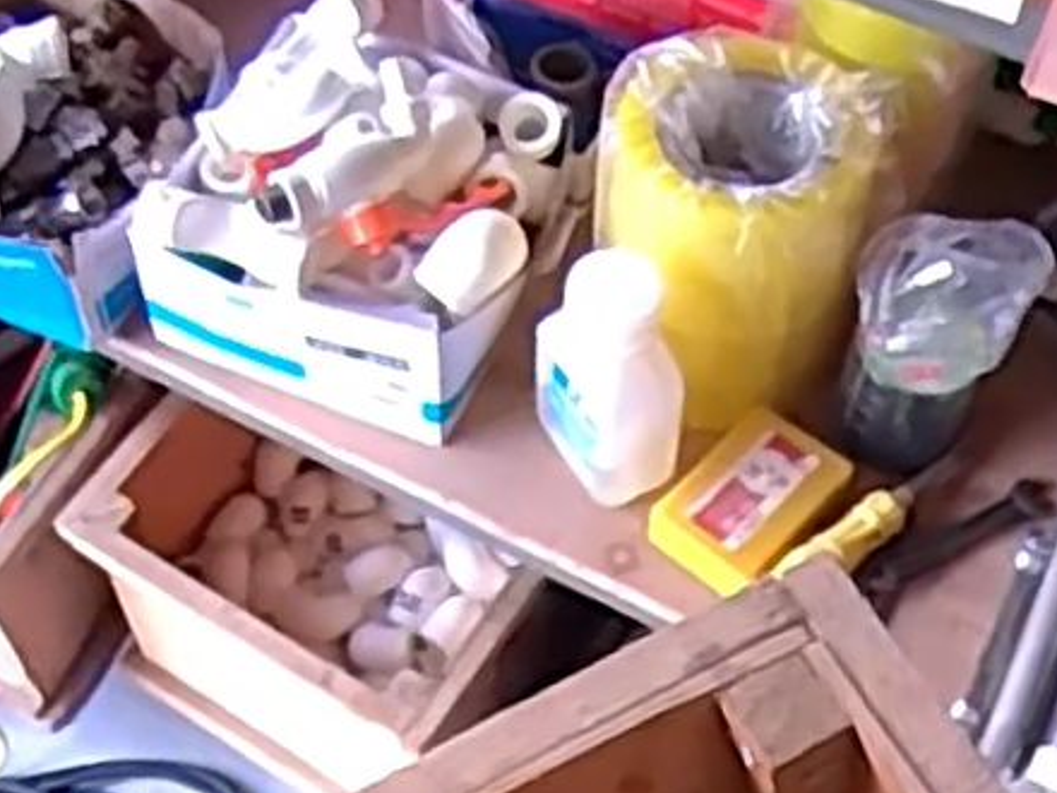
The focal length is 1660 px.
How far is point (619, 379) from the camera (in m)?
0.830
